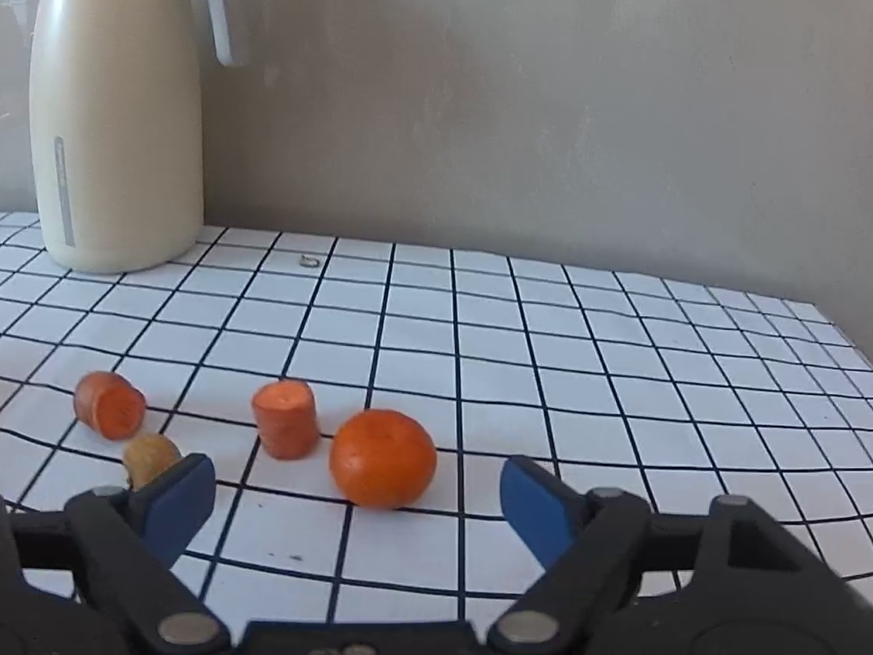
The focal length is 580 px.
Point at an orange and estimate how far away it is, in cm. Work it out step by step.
Location: (381, 459)
Opposite edges: (329, 453), (435, 464)
Size in the image = sqrt((435 - 329)^2 + (464 - 453)^2) = 107 px
Real size: about 4.3 cm
Distance from the camera = focal length * real size / size in the image = 580 * 4.3 / 107 = 23.3 cm
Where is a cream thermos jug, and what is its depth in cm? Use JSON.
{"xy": [114, 57], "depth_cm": 32.2}
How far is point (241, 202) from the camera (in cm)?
49.5
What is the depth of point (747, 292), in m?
0.47
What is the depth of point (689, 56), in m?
0.38
